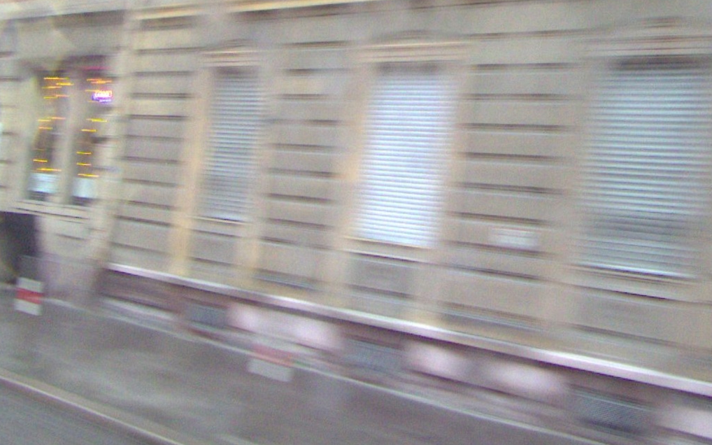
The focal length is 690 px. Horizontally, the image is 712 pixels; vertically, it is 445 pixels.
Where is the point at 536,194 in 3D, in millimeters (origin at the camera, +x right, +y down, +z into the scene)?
(1748, -266, 6574)

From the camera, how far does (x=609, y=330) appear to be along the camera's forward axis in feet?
19.9

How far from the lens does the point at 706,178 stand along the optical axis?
571 cm

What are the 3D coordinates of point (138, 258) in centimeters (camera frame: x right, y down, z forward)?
(-299, 49, 979)

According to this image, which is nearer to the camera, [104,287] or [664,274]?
[664,274]

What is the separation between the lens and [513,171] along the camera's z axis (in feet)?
22.0

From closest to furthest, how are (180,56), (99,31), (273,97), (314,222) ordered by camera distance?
1. (314,222)
2. (273,97)
3. (180,56)
4. (99,31)

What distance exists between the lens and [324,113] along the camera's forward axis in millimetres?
8119

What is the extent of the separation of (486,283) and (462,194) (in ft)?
2.98

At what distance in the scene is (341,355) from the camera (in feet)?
25.2

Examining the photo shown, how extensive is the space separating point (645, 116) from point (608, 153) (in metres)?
0.45

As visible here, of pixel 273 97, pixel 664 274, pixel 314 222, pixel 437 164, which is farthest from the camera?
pixel 273 97

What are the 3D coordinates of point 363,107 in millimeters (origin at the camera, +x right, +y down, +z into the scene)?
(96, -1249, 7888)

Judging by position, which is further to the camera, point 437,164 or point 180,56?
point 180,56

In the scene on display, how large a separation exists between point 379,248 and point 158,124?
155 inches

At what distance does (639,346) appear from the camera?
5.90 metres

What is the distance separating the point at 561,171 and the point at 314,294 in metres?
3.11

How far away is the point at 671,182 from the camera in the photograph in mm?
6039

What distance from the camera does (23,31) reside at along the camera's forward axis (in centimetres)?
1197

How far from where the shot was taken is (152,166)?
385 inches

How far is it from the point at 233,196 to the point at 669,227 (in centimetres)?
542

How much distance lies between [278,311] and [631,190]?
14.0 feet

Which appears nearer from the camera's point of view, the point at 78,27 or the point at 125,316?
the point at 125,316
